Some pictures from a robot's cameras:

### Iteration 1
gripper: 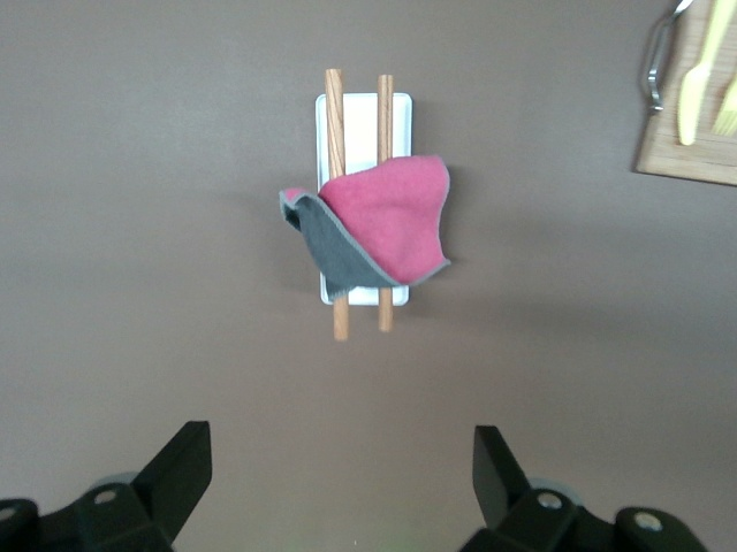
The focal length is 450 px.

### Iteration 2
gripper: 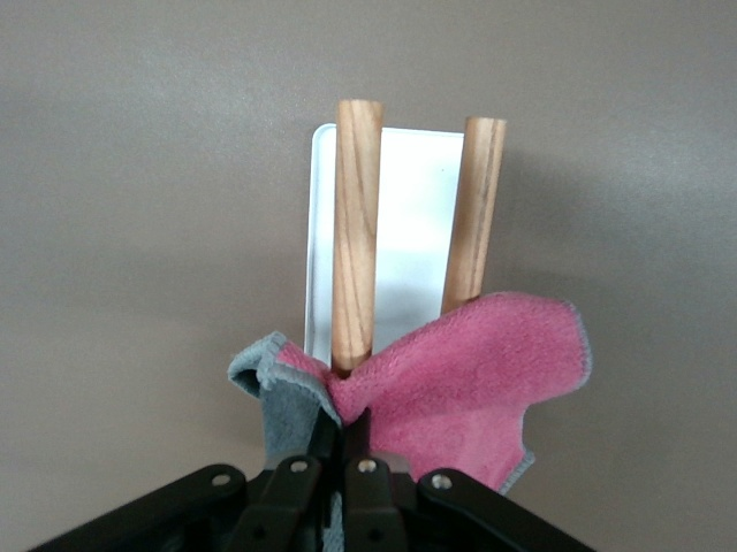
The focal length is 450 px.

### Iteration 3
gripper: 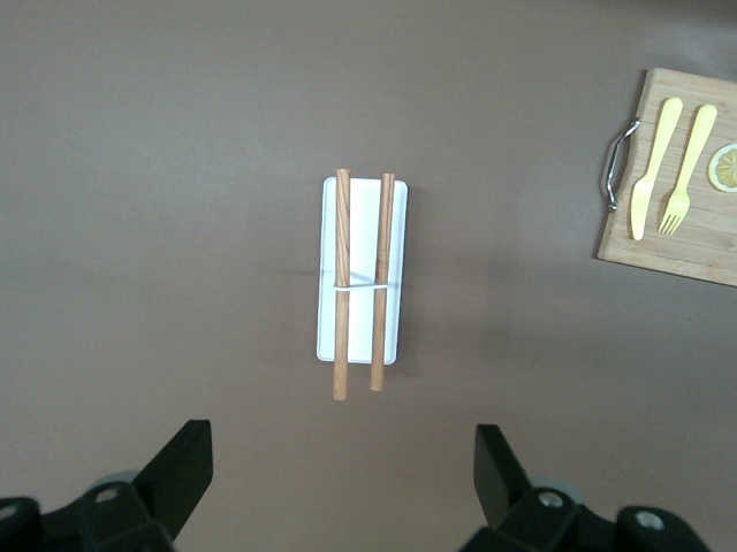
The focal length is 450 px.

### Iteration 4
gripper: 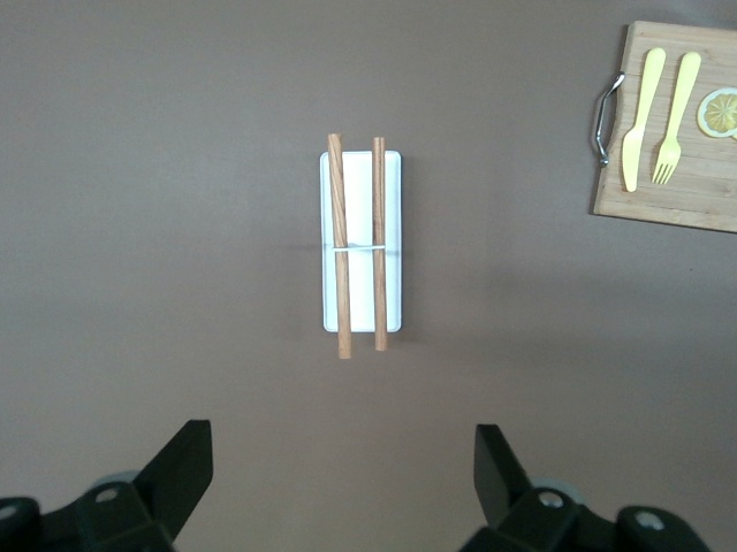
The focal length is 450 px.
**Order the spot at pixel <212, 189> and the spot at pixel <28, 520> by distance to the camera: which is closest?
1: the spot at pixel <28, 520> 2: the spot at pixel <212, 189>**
1

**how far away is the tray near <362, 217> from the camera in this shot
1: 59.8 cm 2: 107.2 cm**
1

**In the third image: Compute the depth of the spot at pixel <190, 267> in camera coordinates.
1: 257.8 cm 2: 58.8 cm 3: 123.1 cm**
2

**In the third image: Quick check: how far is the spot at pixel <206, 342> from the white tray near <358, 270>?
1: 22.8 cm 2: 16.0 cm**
1

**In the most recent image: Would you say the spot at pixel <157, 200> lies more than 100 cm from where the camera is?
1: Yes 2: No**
2

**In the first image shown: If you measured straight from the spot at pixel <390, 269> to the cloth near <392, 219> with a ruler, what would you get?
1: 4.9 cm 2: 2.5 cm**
1

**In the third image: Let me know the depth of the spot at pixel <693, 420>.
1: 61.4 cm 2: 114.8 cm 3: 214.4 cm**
1

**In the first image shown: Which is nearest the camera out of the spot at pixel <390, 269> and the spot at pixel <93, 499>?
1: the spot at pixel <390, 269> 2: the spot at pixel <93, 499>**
2

